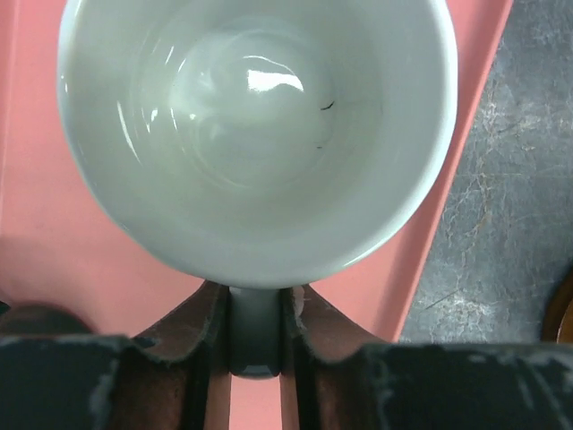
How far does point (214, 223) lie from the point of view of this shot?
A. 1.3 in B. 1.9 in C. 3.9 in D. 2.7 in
C
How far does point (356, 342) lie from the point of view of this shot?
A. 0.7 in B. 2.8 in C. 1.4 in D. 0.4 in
B
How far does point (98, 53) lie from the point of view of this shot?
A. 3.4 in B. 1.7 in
A
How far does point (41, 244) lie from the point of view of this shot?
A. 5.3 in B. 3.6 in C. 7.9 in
C
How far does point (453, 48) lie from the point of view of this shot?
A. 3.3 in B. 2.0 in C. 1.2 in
A
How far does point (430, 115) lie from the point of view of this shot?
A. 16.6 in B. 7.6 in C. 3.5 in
C
